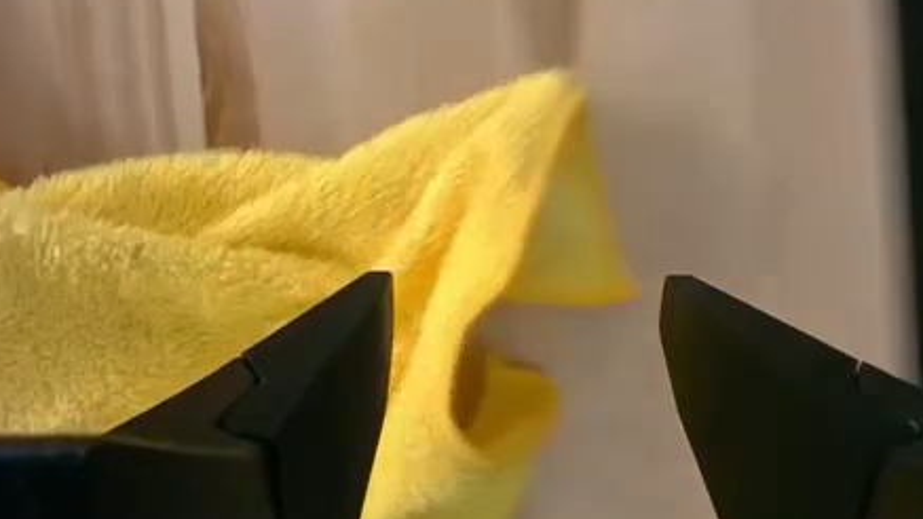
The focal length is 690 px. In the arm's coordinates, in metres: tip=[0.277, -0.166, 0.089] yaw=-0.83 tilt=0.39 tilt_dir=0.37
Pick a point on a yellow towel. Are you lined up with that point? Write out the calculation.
Yellow towel: pixel (15, 311)
Spot straight below the gripper: (474, 263)
Gap right in the image ≈ -0.115 m
Gap up in the image ≈ -0.009 m
Image right, in the arm's axes = (cos(yaw), sin(yaw)) = (cos(-0.83), sin(-0.83)) = (0.675, -0.738)
Image up, in the arm's axes = (-sin(yaw), cos(yaw)) = (0.738, 0.675)
Move = gap right × image right + gap up × image up = -0.115 × (0.675, -0.738) + (-0.009) × (0.738, 0.675) = (-0.084, 0.079) m
New position = tip + move = (0.277, -0.166) + (-0.084, 0.079) = (0.193, -0.087) m
Length of the move = √((-0.084)² + 0.079²) = 0.115 m
Lined up (within 0.02 m)? 0.115 ≥ 0.02, so no
